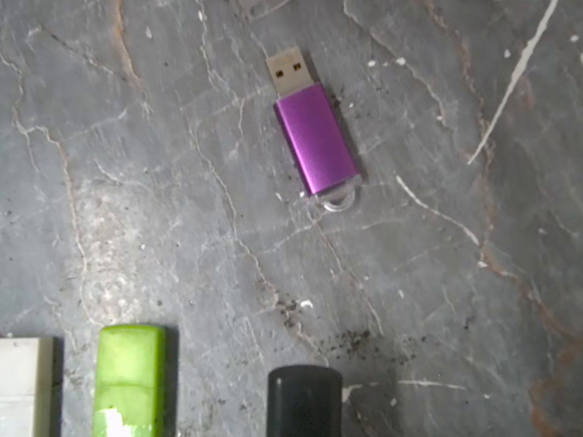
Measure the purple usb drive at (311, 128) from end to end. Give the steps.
Real span ≈ 5.1 cm
Edges: (281, 53), (344, 209)
Span in pixels = √((344 − 281)² + (209 − 53)²) = 168 px
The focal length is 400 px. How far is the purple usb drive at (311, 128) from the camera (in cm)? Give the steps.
Distance = focal length × real span / span in pixels = 400 × 5.1 / 168 = 12.1 cm
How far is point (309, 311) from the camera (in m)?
0.127
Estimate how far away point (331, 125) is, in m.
0.125
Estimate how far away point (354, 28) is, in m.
0.136
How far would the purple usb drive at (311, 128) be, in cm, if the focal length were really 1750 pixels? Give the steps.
Distance = focal length × real span / span in pixels = 1750 × 5.1 / 168 = 53.1 cm
